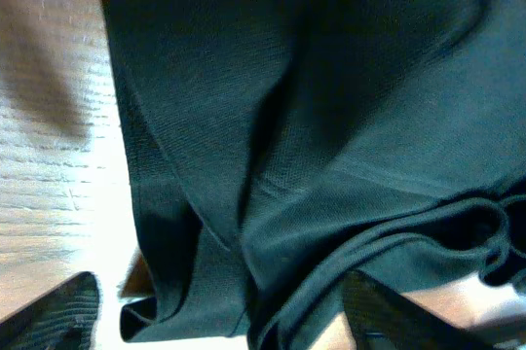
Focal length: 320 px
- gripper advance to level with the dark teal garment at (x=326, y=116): 3 cm
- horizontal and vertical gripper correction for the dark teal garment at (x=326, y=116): right by 4 cm / up by 4 cm
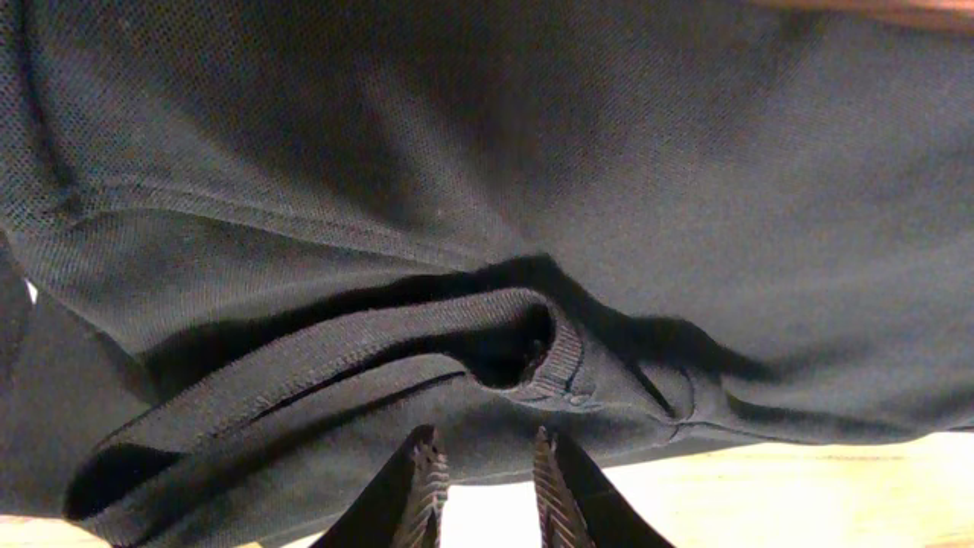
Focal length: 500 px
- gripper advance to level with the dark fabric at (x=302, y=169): 4 cm
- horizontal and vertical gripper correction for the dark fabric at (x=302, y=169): left by 4 cm / up by 4 cm
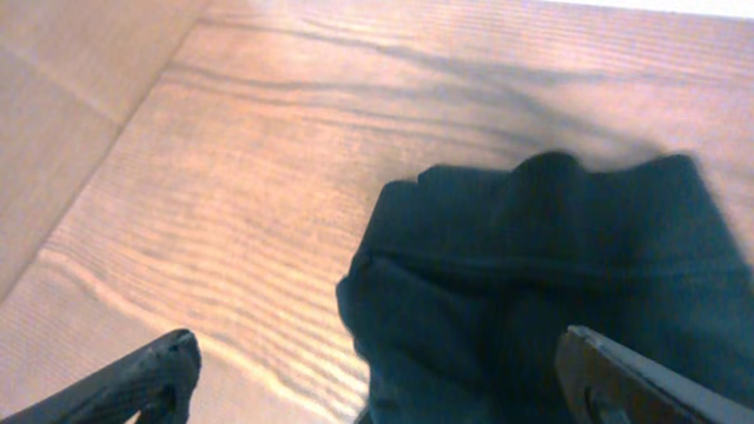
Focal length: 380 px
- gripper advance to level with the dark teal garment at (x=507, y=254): 12 cm
